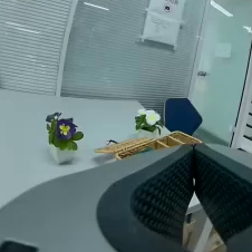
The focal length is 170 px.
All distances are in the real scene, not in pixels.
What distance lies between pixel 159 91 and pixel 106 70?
482 millimetres

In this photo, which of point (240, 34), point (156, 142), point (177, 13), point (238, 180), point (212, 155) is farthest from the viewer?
point (240, 34)

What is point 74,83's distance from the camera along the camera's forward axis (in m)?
1.212

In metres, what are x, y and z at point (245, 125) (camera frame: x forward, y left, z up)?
(1.922, -1.550, -0.097)

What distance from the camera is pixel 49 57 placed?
3.586 ft

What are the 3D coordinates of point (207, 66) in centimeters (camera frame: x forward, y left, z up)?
(179.1, -97.5, 69.4)

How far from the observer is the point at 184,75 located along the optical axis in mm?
1420

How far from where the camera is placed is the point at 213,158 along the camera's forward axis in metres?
0.097

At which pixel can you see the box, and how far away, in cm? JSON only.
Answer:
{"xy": [148, 144], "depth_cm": 60.0}

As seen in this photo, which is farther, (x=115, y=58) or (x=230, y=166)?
(x=115, y=58)

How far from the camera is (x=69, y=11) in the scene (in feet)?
3.245

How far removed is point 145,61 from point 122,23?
1.141ft

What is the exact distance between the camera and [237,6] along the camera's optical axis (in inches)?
54.86

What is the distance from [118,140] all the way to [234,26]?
1995 millimetres

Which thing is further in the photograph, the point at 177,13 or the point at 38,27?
the point at 177,13

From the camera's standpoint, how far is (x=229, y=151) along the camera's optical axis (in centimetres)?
10.0

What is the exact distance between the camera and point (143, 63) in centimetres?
127.7

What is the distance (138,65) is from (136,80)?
125 mm
